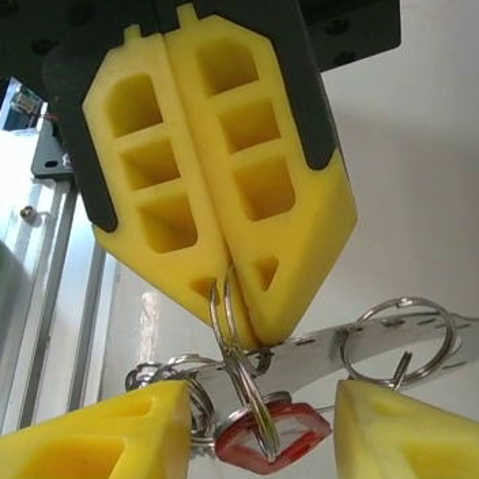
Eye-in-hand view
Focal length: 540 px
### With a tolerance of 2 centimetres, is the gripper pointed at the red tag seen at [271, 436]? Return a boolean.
True

